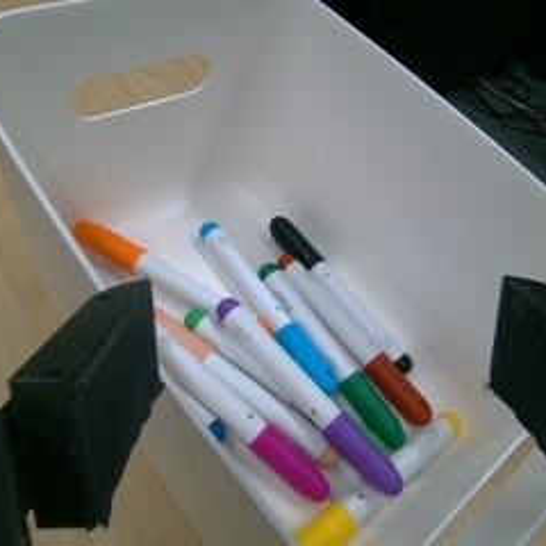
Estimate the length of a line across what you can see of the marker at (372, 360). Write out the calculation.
Actual span ≈ 13.4 cm
Edge pixels: (281, 257), (427, 423)
Span in pixels = √((427 − 281)² + (423 − 257)²) = 221 px
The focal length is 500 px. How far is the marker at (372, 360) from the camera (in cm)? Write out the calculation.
Distance = focal length × actual span ÷ span in pixels = 500 × 13.4 ÷ 221 = 30.3 cm
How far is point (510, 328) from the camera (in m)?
0.091
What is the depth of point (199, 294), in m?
0.291
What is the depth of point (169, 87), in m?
0.424
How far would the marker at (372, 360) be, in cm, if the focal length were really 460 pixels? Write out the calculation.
Distance = focal length × actual span ÷ span in pixels = 460 × 13.4 ÷ 221 = 27.9 cm
